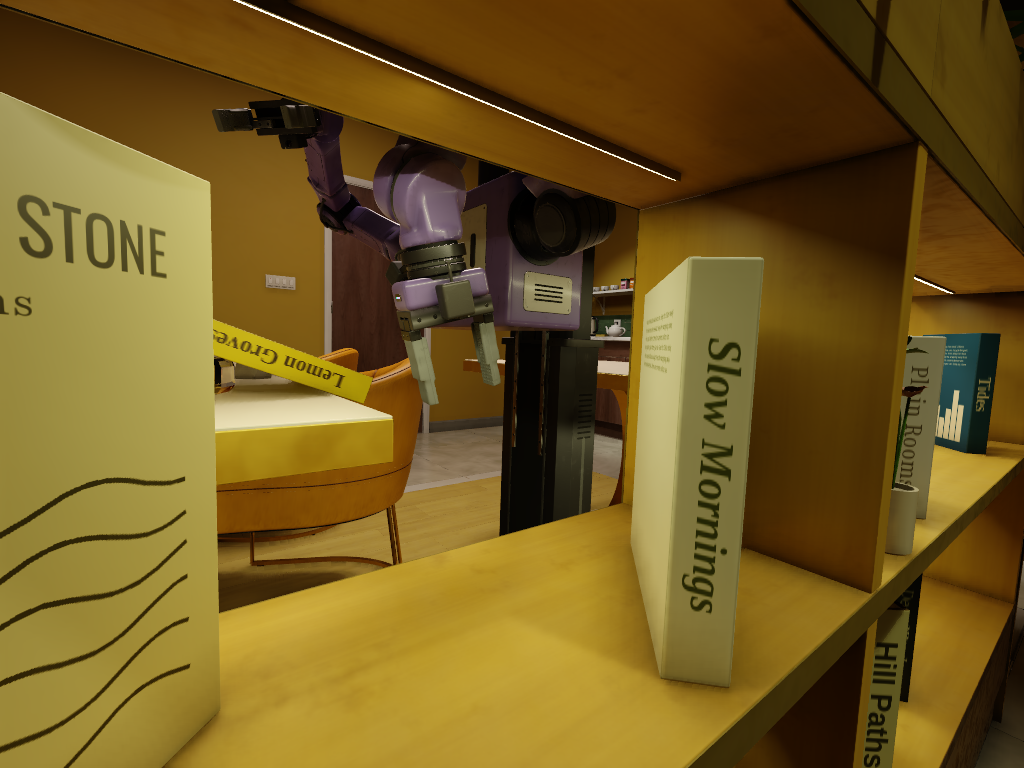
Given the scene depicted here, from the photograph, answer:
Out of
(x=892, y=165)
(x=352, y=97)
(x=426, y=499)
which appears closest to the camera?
(x=352, y=97)

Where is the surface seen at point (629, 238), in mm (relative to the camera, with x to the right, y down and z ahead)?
(1168, -1447, 4642)

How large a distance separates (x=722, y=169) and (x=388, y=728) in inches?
17.55

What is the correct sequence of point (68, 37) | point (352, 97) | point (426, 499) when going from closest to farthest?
point (352, 97), point (426, 499), point (68, 37)

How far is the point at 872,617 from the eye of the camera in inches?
13.95

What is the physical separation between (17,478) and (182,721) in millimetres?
133

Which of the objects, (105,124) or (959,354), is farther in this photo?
(105,124)

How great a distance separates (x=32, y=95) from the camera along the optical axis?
2.533 m

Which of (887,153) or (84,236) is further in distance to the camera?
(887,153)

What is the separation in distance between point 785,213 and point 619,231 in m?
4.647

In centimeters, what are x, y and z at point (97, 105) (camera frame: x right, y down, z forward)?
(-239.0, -160.6, 269.1)

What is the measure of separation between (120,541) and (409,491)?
2.464m

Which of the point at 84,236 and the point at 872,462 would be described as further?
the point at 872,462

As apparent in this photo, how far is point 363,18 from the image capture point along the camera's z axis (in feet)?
0.725

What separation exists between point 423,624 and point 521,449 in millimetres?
737

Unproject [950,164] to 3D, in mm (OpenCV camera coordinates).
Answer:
(351, -175, 373)

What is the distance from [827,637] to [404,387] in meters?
1.101

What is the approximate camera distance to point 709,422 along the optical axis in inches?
9.39

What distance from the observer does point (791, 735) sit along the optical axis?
40.0 cm

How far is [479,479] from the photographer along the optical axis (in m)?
2.809

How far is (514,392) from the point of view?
1.038m

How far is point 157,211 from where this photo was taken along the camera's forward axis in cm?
17.8

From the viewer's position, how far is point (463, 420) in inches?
172.32
